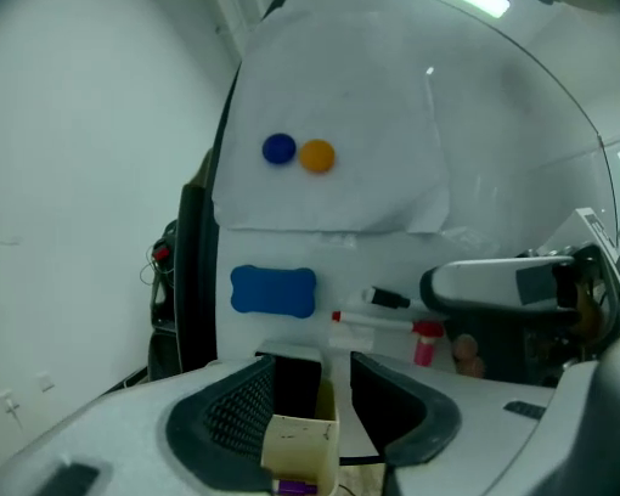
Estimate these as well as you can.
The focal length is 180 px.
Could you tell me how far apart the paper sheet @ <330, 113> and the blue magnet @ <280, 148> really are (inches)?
2.3
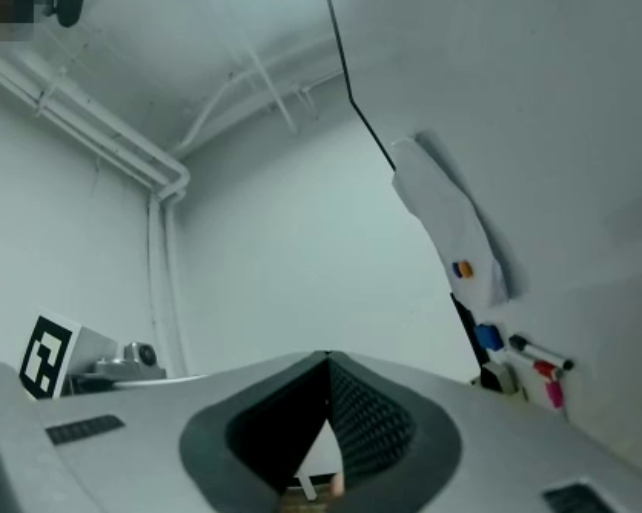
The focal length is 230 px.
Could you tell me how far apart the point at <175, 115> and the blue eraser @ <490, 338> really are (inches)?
115.1
